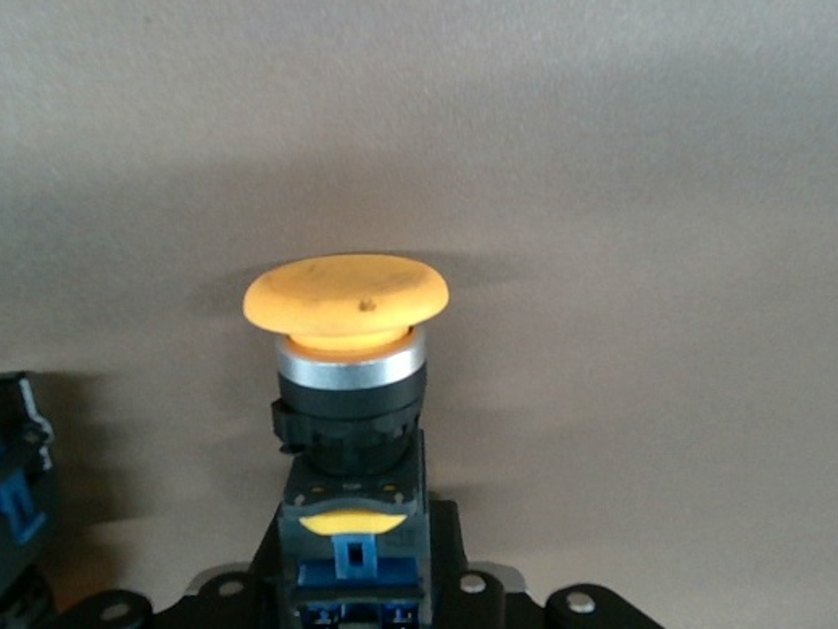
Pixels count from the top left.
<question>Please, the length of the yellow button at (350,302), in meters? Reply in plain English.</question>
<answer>The span of the yellow button at (350,302) along its longest direction is 0.039 m.</answer>
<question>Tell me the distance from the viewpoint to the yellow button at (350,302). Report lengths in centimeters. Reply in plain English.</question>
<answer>The yellow button at (350,302) lies at roughly 11.3 cm from the camera.</answer>
